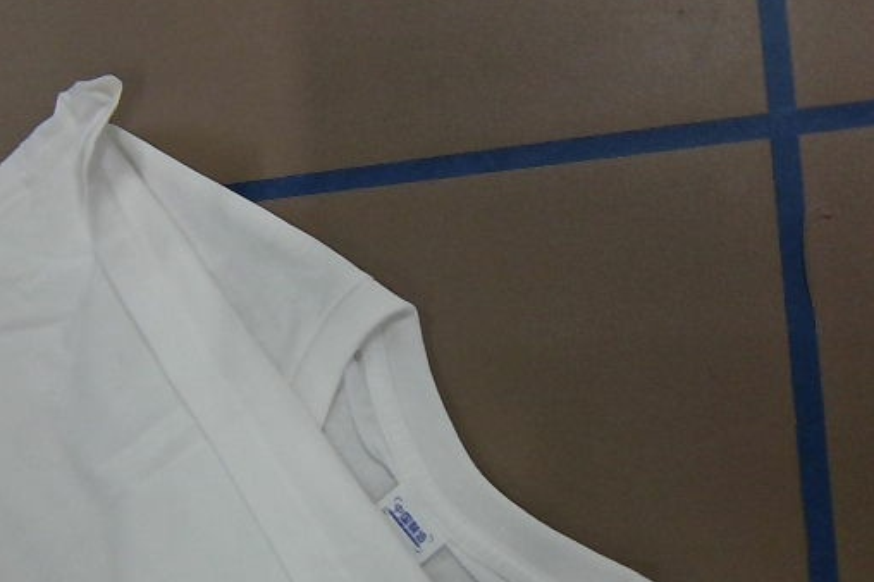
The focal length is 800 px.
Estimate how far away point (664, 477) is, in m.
0.305
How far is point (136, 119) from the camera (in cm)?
38.5
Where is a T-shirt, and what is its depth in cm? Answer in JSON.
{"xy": [164, 498], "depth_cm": 34.2}
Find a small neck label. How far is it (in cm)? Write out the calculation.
Location: (408, 513)
Opposite edges: (391, 493), (434, 551)
Size in the image = sqrt((434 - 391)^2 + (551 - 493)^2) = 72 px
Real size ≈ 2.8 cm
Depth = focal length * real size / size in the image = 800 * 2.8 / 72 = 31.1 cm
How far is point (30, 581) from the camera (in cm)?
35.8
